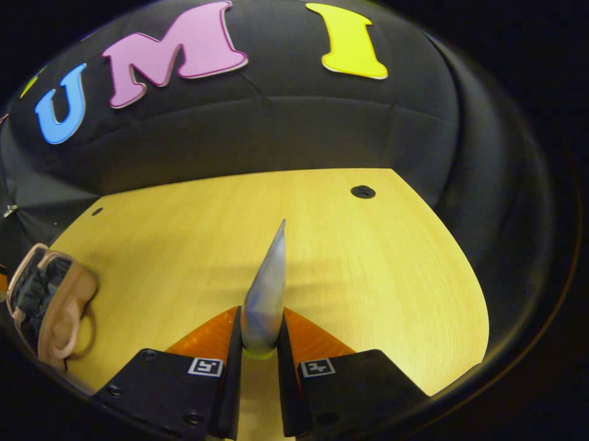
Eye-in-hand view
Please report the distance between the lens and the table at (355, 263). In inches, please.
That's 10.4 inches.
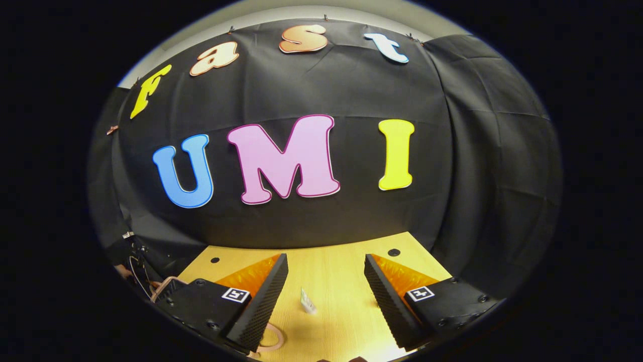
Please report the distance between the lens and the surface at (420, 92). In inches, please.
That's 19.9 inches.
